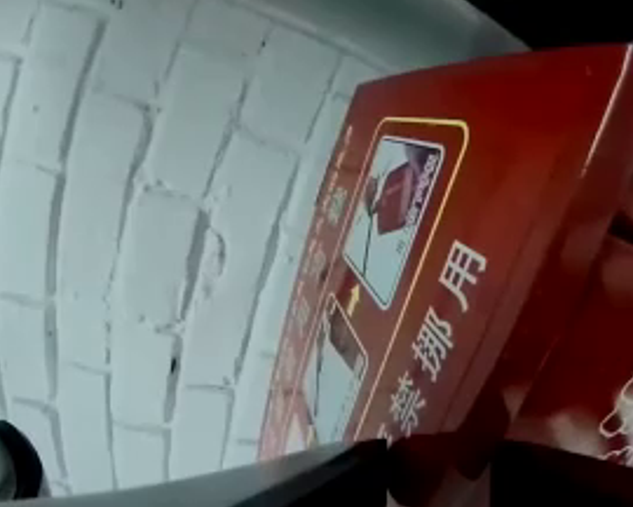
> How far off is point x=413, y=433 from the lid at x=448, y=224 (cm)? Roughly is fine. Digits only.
7
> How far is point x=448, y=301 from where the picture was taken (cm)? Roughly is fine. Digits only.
9
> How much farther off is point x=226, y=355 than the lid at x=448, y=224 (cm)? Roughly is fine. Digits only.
26
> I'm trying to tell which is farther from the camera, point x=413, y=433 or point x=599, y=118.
point x=413, y=433
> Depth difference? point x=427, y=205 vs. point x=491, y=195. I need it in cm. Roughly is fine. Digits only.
3
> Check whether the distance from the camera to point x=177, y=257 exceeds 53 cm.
no
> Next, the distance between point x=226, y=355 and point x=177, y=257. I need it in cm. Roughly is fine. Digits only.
11
